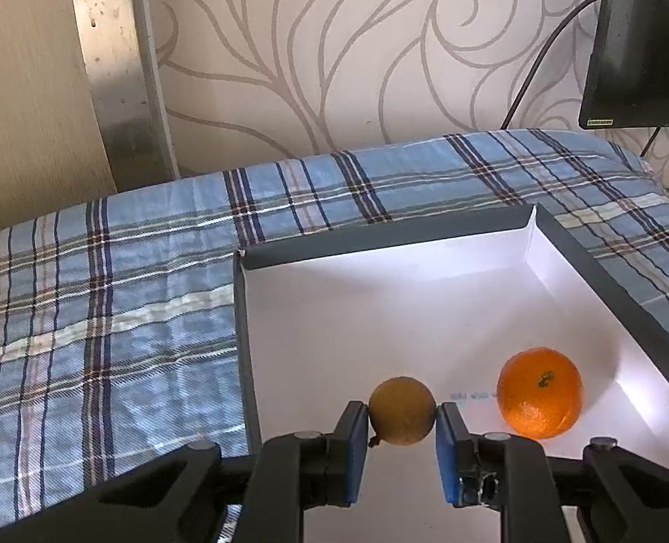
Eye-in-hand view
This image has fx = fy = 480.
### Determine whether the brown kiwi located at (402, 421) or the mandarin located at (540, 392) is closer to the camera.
The brown kiwi.

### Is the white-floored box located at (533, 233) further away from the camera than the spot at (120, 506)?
Yes.

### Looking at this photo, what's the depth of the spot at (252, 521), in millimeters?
69 millimeters.

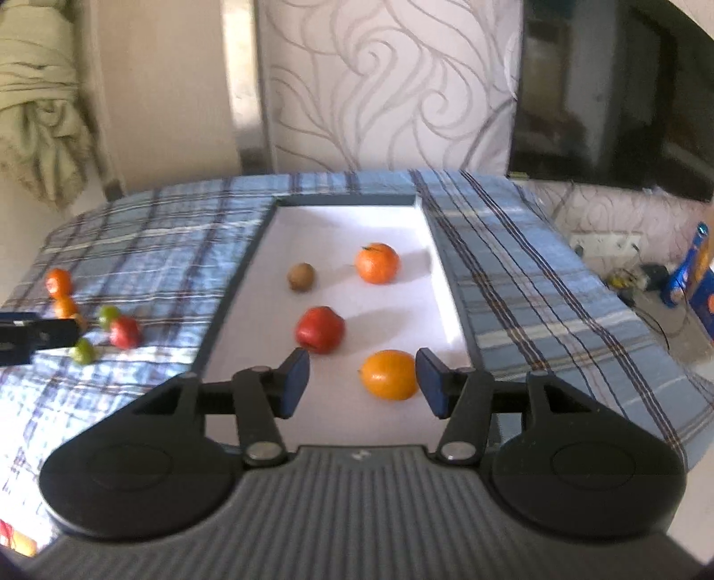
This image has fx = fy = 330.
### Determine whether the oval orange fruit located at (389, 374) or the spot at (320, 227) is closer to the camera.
The oval orange fruit located at (389, 374).

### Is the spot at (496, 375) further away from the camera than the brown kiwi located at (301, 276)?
No.

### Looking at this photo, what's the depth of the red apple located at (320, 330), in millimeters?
217 millimeters.

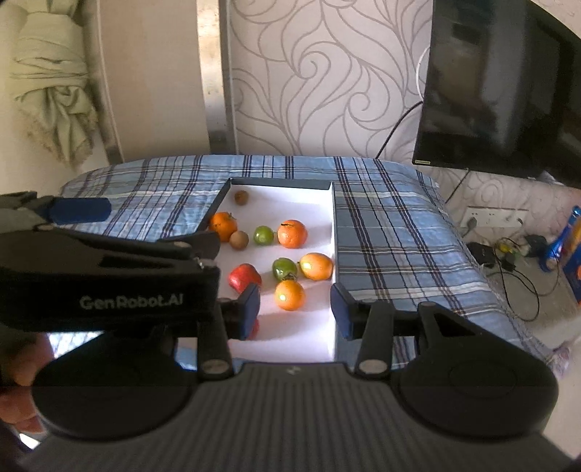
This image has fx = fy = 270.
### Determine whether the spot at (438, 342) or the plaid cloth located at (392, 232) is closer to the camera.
The spot at (438, 342).

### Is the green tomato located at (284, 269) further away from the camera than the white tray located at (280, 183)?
No.

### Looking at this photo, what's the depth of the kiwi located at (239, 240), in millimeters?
338 millimeters.

